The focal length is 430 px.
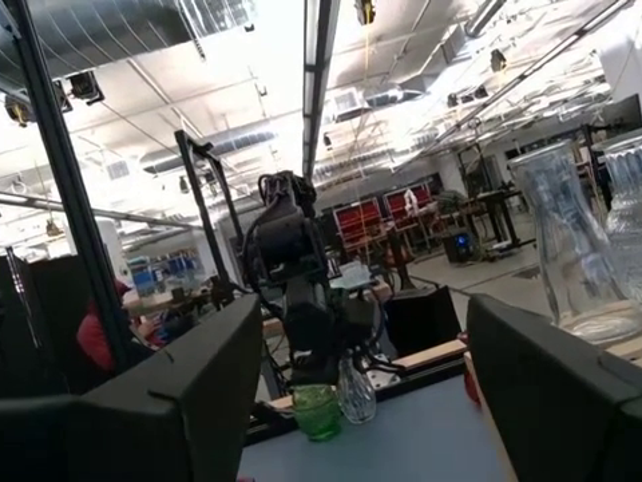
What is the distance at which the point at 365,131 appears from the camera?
5.39 meters

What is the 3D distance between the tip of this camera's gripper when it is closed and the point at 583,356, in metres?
0.05

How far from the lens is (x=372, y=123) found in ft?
17.66

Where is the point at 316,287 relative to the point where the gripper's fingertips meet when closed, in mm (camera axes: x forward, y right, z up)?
(444, -17, -41)

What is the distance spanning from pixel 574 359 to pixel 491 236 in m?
5.87

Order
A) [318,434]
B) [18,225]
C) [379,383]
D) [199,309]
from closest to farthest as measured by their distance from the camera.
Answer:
[318,434]
[379,383]
[199,309]
[18,225]

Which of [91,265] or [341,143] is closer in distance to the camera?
[91,265]

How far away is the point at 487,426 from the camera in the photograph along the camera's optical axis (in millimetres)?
564

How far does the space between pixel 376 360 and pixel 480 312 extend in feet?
2.43

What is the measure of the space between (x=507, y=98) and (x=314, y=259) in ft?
18.14

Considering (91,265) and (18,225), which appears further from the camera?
(18,225)

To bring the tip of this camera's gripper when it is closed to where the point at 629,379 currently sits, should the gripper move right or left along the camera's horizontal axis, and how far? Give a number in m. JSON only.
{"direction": "right", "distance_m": 0.034}

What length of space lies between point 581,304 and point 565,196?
0.08m

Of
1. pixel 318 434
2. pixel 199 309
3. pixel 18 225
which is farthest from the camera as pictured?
pixel 18 225

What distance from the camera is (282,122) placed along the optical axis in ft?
17.11

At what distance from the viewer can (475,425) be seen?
22.56 inches

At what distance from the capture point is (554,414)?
0.235 ft

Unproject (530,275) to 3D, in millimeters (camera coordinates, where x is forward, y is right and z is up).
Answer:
(4689, 2273, -370)

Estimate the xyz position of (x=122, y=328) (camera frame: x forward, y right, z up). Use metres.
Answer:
(0.730, -0.334, -0.147)

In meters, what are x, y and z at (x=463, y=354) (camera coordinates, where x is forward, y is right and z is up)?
(0.805, 0.265, -0.210)

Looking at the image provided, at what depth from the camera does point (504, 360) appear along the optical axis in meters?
0.09

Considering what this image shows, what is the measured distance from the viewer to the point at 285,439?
2.357 feet

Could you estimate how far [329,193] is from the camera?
215.37 inches

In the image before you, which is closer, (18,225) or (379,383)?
(379,383)

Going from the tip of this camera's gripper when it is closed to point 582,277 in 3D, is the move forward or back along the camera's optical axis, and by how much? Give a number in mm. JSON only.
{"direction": "forward", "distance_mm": 216}

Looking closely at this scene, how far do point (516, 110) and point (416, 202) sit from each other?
1653mm

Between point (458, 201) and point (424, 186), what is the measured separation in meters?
0.46
